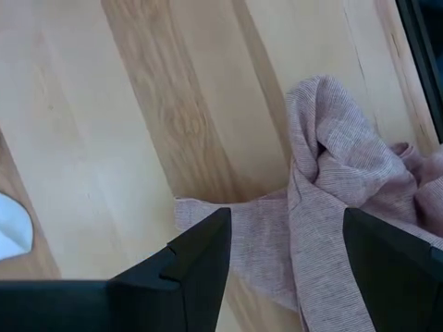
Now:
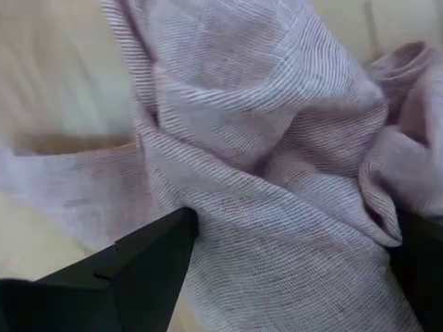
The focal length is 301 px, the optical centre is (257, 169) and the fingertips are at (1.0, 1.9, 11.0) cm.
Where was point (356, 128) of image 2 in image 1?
[403, 192]
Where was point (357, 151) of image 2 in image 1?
[406, 203]
